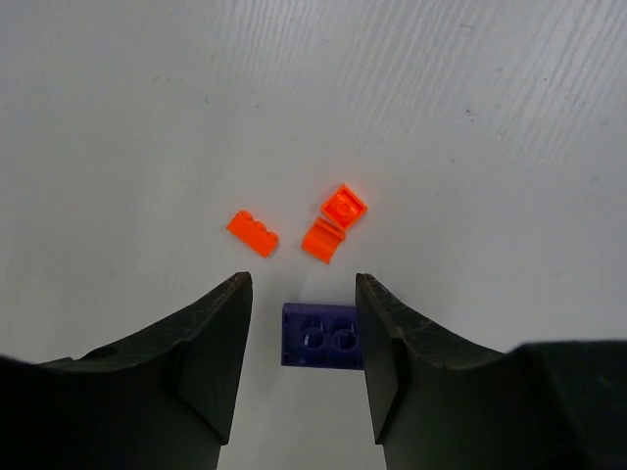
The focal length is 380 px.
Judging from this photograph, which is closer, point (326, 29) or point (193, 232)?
point (326, 29)

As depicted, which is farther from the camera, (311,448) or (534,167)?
(311,448)

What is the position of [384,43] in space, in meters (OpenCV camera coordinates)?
(0.029, -0.084, 0.163)

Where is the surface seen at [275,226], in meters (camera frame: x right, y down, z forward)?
(-0.020, -0.007, 0.188)

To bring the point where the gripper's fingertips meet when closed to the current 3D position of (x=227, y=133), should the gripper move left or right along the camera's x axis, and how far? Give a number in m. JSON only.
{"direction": "left", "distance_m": 0.035}

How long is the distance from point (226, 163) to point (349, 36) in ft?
0.254

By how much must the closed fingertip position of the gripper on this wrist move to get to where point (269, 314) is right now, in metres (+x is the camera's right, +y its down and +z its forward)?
(-0.019, 0.023, 0.052)

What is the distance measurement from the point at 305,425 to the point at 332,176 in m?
0.144

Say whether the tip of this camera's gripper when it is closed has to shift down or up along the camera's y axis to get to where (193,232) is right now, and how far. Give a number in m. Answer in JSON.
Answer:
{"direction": "up", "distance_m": 0.020}

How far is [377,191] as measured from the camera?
0.596 feet

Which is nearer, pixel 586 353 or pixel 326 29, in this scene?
pixel 586 353

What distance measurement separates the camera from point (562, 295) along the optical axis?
0.639ft

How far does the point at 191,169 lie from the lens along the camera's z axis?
181 mm

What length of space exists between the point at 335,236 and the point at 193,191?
7.2cm

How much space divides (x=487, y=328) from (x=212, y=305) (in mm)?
154

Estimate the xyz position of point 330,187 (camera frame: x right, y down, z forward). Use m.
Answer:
(0.007, -0.025, 0.182)

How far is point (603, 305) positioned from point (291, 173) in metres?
0.174

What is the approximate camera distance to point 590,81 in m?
0.166

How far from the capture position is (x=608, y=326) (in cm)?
19.9

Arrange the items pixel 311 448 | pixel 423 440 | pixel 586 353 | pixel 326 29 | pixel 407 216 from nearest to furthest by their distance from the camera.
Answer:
pixel 586 353
pixel 423 440
pixel 326 29
pixel 407 216
pixel 311 448

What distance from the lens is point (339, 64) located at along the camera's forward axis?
0.166 m

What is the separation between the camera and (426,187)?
18.1 centimetres

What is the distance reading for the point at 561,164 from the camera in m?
0.176

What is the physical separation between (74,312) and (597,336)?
0.279m

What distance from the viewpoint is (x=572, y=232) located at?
0.607 feet

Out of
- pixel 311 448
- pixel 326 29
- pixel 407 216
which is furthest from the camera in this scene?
pixel 311 448

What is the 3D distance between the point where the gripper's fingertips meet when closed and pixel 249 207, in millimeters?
55
